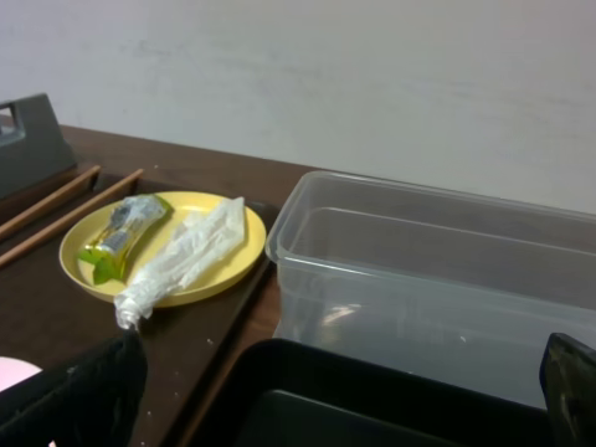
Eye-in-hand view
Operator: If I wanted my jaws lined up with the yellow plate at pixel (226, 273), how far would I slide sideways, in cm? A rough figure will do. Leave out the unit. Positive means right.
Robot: -10
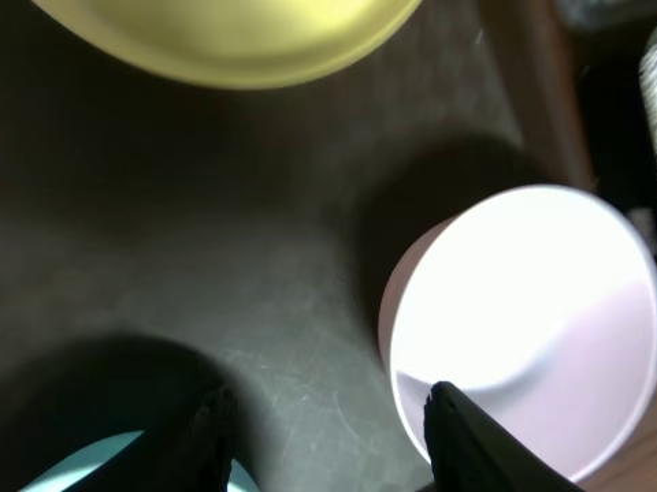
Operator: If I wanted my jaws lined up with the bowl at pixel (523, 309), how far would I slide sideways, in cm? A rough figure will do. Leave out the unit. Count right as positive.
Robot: 9
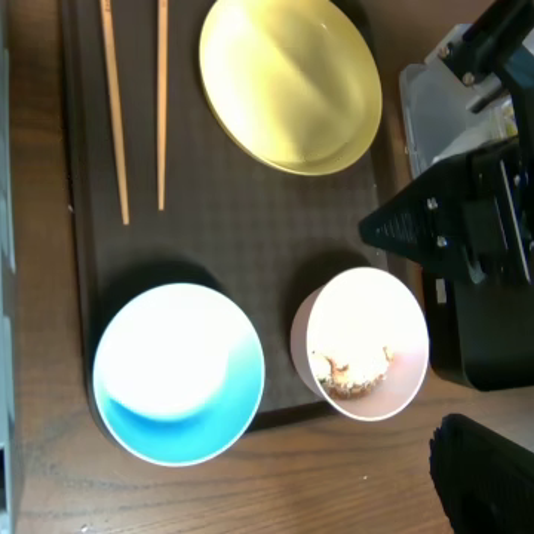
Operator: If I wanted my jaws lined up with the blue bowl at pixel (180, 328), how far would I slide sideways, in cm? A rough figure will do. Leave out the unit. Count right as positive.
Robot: -2
